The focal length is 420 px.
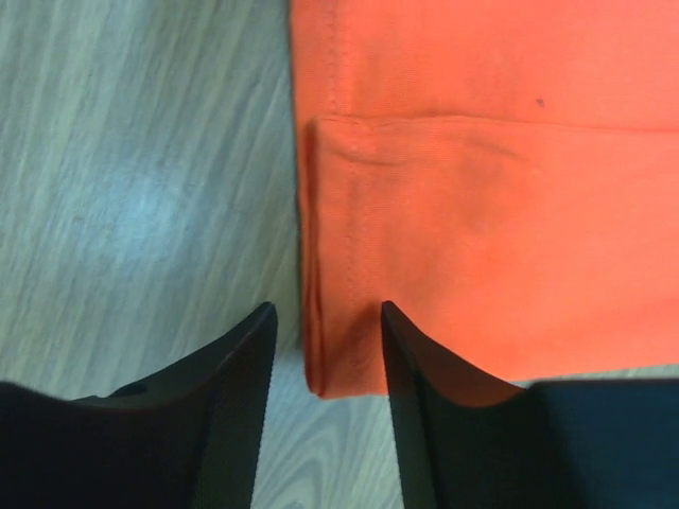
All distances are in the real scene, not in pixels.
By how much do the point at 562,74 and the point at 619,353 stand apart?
0.12 m

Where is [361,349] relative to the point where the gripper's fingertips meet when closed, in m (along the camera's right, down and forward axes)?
(0.013, 0.016, 0.010)

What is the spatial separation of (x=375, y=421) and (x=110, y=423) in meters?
0.14

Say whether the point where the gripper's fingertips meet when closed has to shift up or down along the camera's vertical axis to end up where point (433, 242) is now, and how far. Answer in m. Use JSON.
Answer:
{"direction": "up", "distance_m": 0.025}

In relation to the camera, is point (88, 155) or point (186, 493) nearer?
point (186, 493)

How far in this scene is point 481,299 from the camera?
0.16 meters

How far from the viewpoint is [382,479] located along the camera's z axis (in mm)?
179

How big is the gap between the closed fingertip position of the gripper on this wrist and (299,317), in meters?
0.01

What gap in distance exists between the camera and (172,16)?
5.08 inches

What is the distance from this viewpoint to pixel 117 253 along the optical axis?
0.468 feet

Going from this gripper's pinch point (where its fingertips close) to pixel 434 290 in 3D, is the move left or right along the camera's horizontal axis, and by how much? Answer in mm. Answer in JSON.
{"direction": "right", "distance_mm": 40}

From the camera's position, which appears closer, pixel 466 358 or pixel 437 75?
pixel 437 75

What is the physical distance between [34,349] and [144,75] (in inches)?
4.01

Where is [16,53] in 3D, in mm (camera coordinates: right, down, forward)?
(-98, -62, 125)

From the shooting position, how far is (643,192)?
0.16m

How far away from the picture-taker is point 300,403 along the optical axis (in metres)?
0.17

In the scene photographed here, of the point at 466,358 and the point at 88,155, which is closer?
the point at 88,155

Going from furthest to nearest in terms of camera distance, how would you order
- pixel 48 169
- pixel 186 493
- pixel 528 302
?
pixel 528 302, pixel 48 169, pixel 186 493

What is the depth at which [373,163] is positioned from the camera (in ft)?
0.45

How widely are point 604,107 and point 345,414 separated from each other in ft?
0.50

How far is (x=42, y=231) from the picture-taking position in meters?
0.14

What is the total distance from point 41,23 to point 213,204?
72 mm

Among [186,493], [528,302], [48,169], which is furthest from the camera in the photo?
[528,302]

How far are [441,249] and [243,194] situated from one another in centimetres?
7.4

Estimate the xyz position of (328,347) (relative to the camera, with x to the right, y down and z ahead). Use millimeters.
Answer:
(-5, 33, 156)

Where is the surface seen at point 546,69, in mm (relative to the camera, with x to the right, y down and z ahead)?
(73, -67, 147)

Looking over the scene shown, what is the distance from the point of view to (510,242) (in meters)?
0.16
